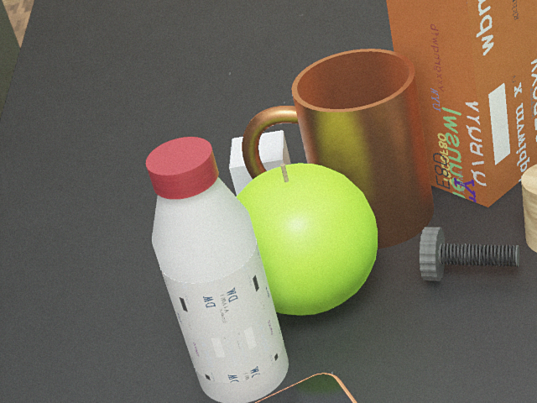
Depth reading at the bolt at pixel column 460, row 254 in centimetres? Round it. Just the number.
54
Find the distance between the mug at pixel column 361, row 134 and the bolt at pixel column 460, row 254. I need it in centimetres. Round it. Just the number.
8
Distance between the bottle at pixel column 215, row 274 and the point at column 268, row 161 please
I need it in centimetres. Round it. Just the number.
17
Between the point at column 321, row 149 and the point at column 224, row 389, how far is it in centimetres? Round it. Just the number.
14
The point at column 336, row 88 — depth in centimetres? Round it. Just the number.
60
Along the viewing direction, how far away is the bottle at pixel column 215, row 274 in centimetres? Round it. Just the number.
46
